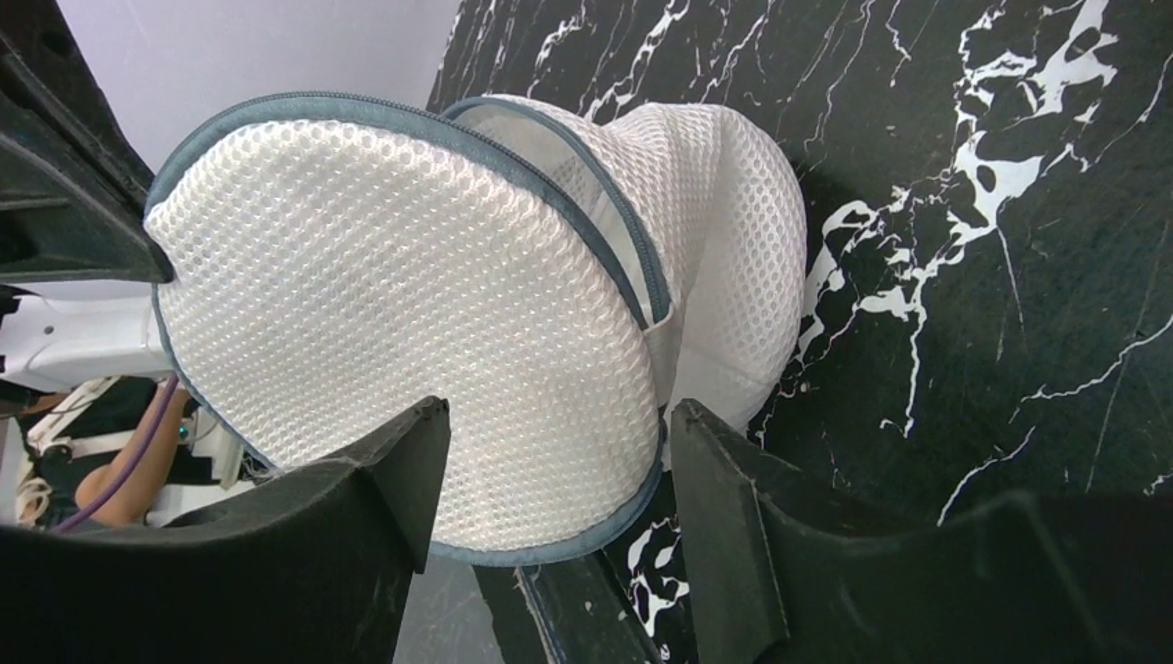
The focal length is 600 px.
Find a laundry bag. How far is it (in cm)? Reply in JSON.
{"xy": [502, 256], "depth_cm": 14.5}
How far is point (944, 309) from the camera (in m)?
0.199
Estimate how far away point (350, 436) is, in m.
0.201
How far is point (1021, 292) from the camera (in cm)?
18.1
